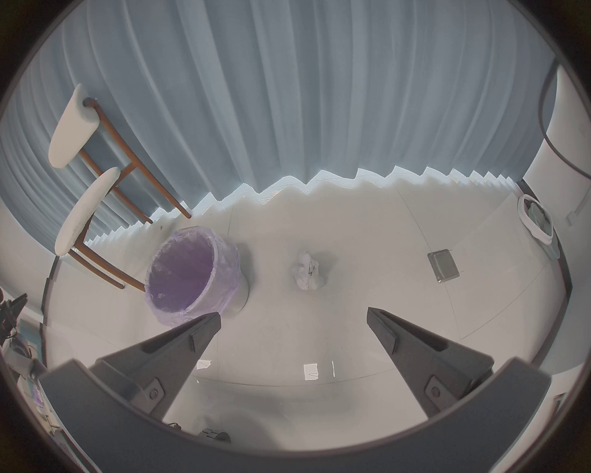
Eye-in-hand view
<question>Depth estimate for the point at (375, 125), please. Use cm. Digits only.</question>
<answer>50.5</answer>
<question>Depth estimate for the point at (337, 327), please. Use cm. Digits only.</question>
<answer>42.2</answer>
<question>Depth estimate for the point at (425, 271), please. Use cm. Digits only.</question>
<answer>46.0</answer>
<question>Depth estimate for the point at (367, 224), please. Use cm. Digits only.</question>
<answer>59.8</answer>
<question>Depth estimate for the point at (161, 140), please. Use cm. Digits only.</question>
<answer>45.3</answer>
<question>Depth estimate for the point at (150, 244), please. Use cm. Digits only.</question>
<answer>70.3</answer>
